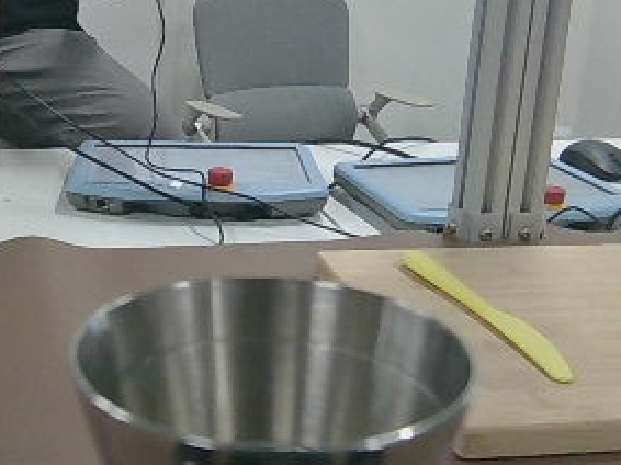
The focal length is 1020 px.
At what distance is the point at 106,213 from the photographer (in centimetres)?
112.6

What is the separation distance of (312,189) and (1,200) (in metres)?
0.358

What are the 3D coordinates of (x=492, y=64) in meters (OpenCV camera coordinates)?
(0.129, -0.120, 0.744)

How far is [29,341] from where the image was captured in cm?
57.6

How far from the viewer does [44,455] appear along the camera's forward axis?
0.466 meters

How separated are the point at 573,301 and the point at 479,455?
189 mm

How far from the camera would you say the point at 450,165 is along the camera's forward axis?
51.77 inches

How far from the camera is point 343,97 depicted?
8.536 feet

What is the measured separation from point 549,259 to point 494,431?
0.835ft

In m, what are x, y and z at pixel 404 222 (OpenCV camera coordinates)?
(0.100, -0.011, 1.116)

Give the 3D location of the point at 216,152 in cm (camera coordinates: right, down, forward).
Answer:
(-12.0, -10.2, 129.7)

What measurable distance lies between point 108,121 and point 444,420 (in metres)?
1.301

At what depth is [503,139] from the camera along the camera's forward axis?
29.95 inches

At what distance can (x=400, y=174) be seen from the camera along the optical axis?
1.265 m

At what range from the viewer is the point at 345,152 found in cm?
144.2

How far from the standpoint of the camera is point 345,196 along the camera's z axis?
4.089ft
